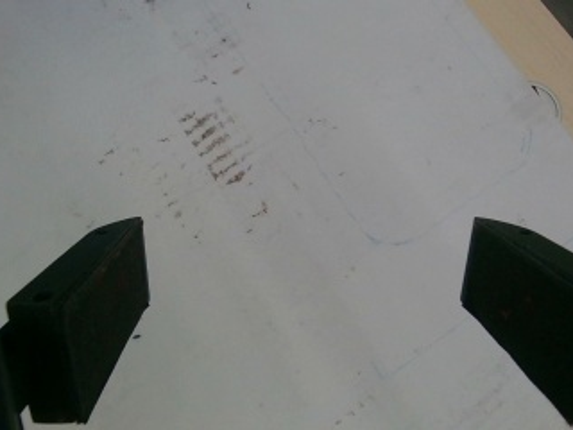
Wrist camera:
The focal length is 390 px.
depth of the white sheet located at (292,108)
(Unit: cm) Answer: Around 32.9 cm
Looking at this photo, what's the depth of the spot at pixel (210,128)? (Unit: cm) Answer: Around 31.9 cm
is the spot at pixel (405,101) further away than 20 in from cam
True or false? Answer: False
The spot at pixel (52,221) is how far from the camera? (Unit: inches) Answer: Around 11.5 in
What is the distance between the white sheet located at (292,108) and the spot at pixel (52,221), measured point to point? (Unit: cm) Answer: Around 21.2 cm
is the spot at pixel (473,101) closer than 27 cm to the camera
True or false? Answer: False
